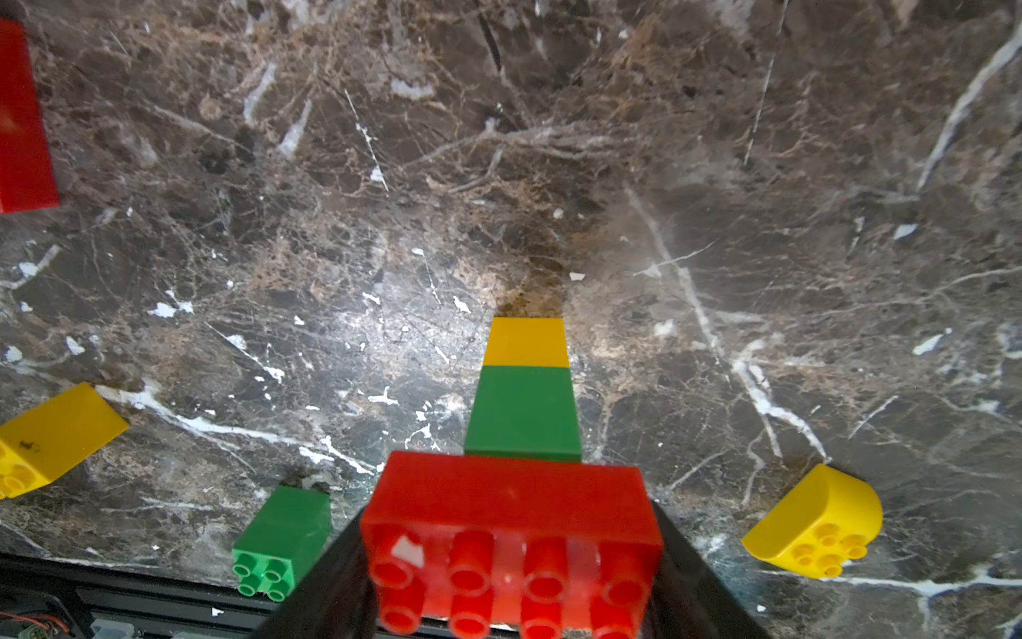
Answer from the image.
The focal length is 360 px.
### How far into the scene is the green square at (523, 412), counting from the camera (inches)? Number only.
4.2

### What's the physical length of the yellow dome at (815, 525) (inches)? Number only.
2.3

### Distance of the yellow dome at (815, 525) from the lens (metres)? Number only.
0.177

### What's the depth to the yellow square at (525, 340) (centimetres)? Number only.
14.3

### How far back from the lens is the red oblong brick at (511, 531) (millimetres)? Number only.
74

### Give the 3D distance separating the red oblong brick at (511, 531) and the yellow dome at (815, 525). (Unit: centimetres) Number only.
19.1

